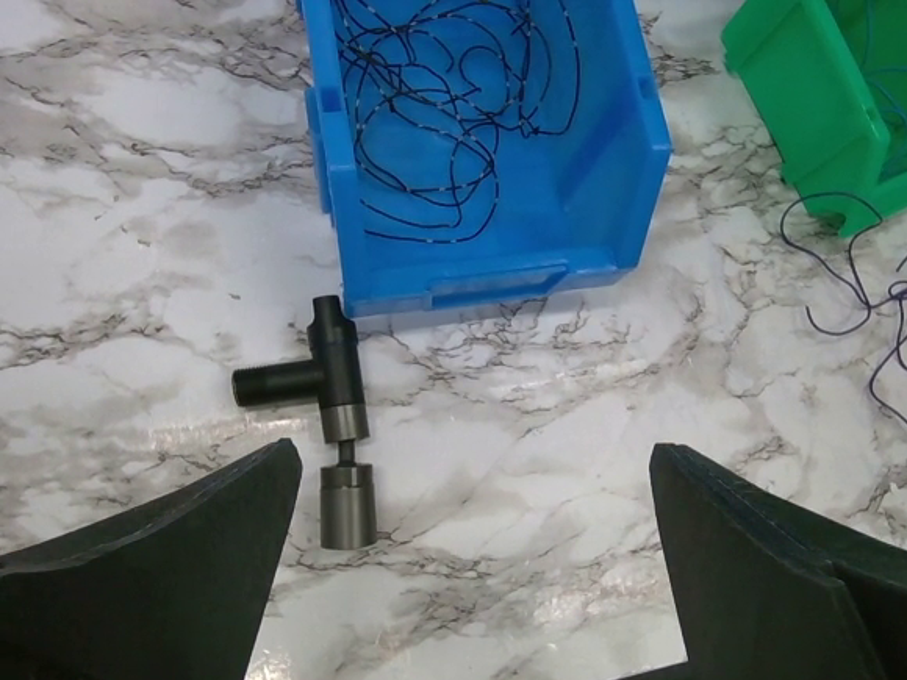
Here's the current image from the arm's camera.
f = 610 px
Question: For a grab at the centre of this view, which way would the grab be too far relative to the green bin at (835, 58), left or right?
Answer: left

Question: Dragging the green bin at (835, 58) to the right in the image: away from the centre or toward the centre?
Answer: away from the centre

